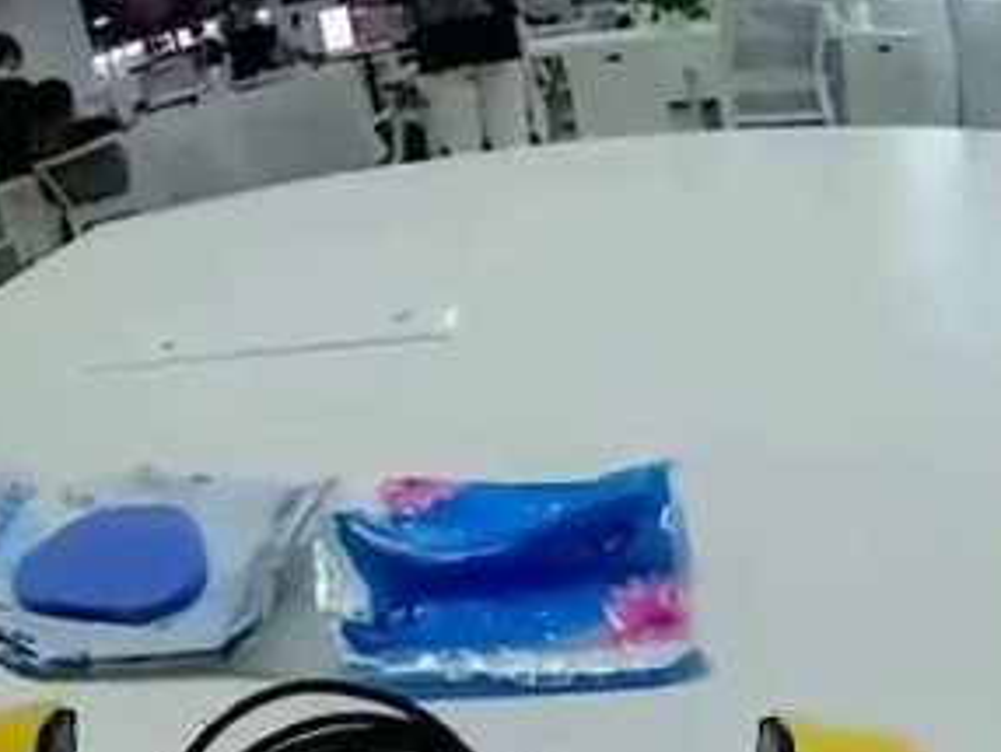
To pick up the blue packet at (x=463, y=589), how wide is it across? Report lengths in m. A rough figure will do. Approx. 0.14 metres.
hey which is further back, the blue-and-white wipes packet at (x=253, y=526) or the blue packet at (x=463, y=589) The blue-and-white wipes packet.
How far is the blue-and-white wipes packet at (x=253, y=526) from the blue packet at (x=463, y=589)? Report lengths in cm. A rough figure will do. Approx. 11 centimetres.
